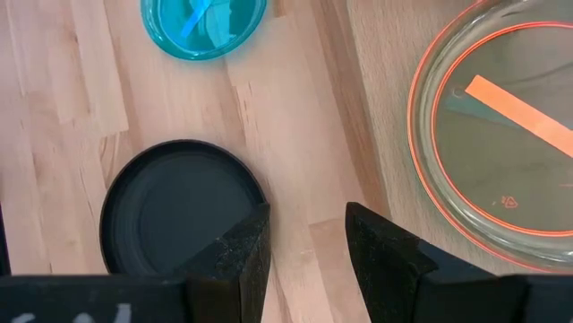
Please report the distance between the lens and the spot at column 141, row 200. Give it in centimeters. approximately 34 cm
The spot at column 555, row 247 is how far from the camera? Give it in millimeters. approximately 154 mm
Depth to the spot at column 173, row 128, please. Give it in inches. approximately 14 in
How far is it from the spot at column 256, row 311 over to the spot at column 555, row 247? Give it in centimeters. approximately 17 cm
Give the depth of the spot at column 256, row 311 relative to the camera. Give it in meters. approximately 0.08 m
